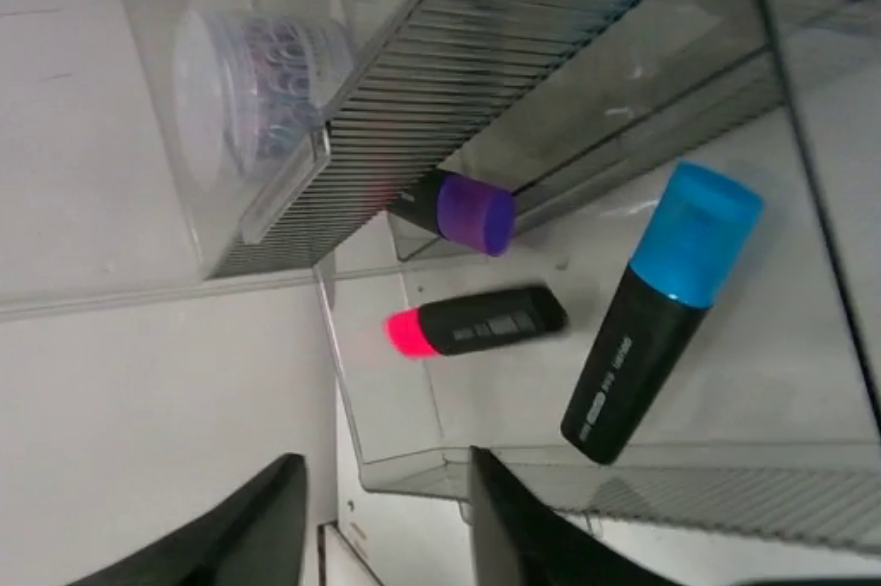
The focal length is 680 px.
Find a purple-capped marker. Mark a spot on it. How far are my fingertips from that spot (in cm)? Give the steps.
Where the fingertips would meet: at (387, 464), depth ≈ 14.9 cm
Purple-capped marker: at (470, 213), depth ≈ 25.9 cm
Ahead = object depth − fingertip depth = 25.9 − 14.9 = 11.0 cm
Right of the fingertips ≈ 2.8 cm
Down from the fingertips ≈ -8.2 cm
Total distance = √(ahead² + right² + down²) = √(11.0² + 2.8² + (-8.2)²) = 14.0 cm
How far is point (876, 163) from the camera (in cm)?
19.9
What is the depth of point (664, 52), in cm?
22.8
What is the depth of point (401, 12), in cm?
12.2
